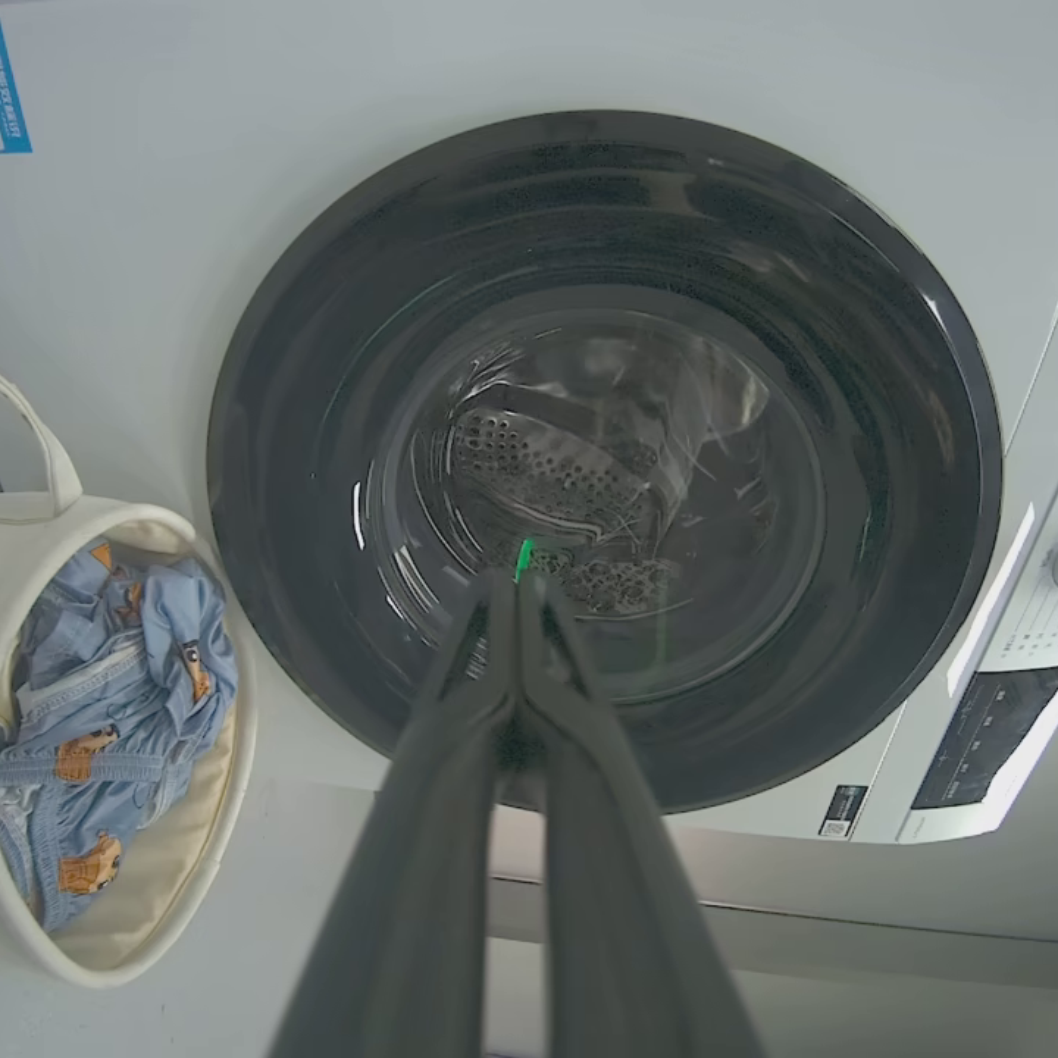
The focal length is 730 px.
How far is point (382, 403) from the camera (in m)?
0.454
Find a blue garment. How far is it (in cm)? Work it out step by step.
Pixel: (122, 648)
Opposite edges: (18, 716), (192, 765)
Size in the image = sqrt((192 - 18)**2 + (765 - 716)**2) = 181 px
Real size ~ 11.3 cm
Distance from the camera = focal length * real size / size in the image = 730 * 11.3 / 181 = 45.6 cm
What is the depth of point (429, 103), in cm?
36.8
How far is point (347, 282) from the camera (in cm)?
39.4
